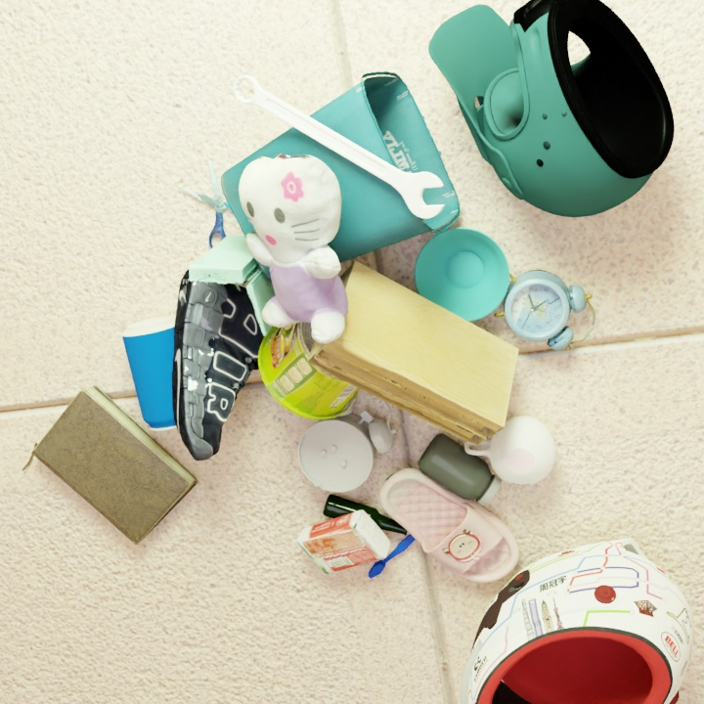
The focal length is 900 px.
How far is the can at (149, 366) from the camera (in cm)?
124.4
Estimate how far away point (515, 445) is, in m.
1.160
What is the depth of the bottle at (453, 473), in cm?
122.5
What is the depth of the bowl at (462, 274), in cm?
116.1
